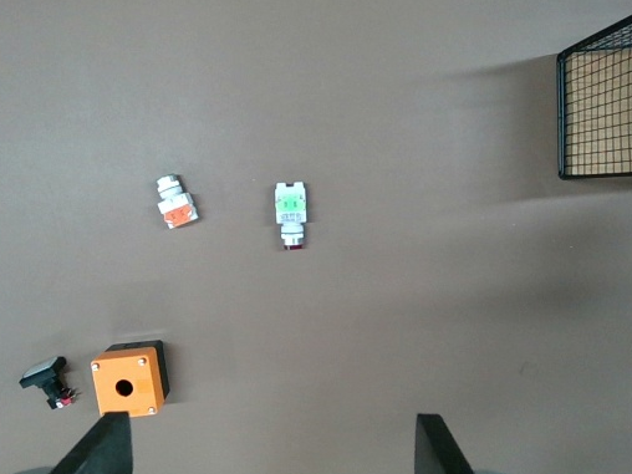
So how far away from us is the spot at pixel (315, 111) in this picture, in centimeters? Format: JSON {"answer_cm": 61.3}
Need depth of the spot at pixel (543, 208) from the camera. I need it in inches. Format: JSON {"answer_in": 25.1}
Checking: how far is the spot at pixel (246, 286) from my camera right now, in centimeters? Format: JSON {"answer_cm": 63.1}
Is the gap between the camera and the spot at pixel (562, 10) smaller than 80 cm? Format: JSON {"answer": true}
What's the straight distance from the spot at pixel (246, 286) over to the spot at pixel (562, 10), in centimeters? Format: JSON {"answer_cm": 52.7}
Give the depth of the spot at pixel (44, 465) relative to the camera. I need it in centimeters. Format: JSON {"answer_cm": 64.3}
